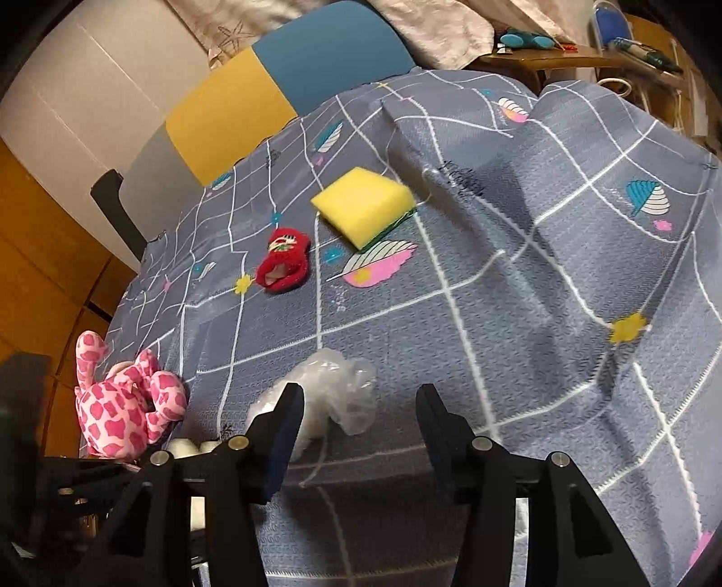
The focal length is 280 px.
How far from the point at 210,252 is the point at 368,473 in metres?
0.489

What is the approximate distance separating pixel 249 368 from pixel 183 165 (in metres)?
0.828

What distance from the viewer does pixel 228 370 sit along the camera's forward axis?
0.814 ft

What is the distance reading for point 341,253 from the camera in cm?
25.9

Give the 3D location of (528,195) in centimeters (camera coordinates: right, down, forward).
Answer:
(12.4, -8.8, 16.2)

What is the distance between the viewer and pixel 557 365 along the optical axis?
0.400ft

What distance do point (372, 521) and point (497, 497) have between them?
107mm

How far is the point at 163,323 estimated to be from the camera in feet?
1.362

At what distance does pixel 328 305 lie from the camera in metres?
0.233

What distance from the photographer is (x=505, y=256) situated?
0.165 m

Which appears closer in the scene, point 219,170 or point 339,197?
point 339,197

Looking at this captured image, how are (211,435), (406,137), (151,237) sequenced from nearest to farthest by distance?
(211,435)
(406,137)
(151,237)

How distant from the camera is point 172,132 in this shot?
0.588m

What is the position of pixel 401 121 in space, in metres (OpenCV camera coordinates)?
(0.048, -0.216, 0.252)

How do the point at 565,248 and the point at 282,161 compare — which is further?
the point at 282,161

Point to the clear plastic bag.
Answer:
(333,389)

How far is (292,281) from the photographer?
0.832 feet

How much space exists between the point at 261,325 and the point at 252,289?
60 millimetres
